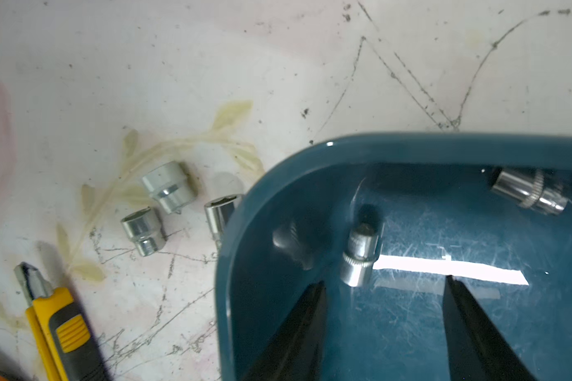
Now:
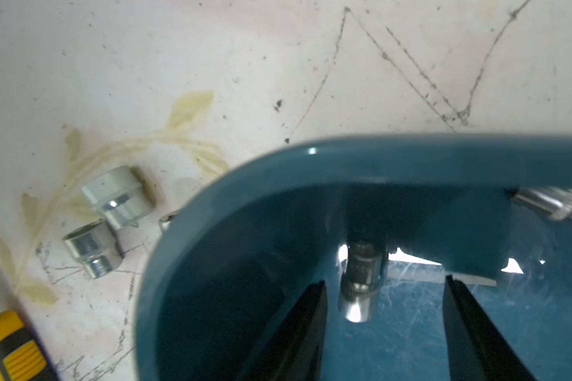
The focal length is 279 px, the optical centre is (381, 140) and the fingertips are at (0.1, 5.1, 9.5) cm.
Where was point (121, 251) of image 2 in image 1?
[164, 234]
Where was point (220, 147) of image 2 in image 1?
[255, 147]
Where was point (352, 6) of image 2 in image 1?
[367, 35]
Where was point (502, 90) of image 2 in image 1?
[486, 104]
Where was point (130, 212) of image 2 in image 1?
[178, 200]
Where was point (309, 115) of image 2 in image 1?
[330, 122]
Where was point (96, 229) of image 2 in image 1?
[146, 215]
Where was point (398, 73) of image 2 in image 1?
[403, 89]
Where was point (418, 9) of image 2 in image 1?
[420, 39]
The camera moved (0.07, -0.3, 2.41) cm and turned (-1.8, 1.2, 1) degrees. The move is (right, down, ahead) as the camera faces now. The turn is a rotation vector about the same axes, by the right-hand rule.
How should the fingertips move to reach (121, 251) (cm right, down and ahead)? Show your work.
Match in image 1: (164, 234)
Lens distortion: small
Corrected for the turn = (164, 234) rotated by (1.8, -1.2, -1) degrees = (158, 230)
Shift in x = 158 - 121 = 37 px
Pixels from centre = 158 - 381 = -223 px
Depth = (focal length * move right - pixels from centre * move ahead) / shift = (279 * 0.07 - (-223) * 2.41) / 37 = (19.53 - (-537.43)) / 37 = 556.96 / 37 = 15.1 cm
Right of the camera ≈ -14.2 cm
Down from the camera ≈ 5.6 cm
From the fingertips = (right, down, depth) - fingertips = (-14.2, 5.6, 15.1) - (0.1, 5.1, 9.5) = (-14.3, 0.5, 5.6) cm
If I closed now, would that point be between the fingertips? no
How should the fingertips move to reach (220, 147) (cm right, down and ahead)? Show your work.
Match in image 1: (255, 147)
Lens distortion: small
Corrected for the turn = (255, 147) rotated by (1.8, -1.2, -1) degrees = (248, 141)
Shift in x = 248 - 220 = 28 px
Pixels from centre = 248 - 381 = -133 px
Depth = (focal length * move right - pixels from centre * move ahead) / shift = (279 * 0.07 - (-133) * 2.41) / 28 = (19.53 - (-320.53)) / 28 = 340.06 / 28 = 12.1 cm
Right of the camera = (x - centre x) * depth / focal length = (220 - 381) * 12.1 / 279 = -7.0 cm
Down from the camera = (y - centre y) * depth / focal length = (147 - 140) * 12.1 / 279 = 0.3 cm
From the fingertips = (right, down, depth) - fingertips = (-7.0, 0.3, 12.1) - (0.1, 5.1, 9.5) = (-7.1, -4.8, 2.6) cm
If I closed now, would that point be between the fingertips? no
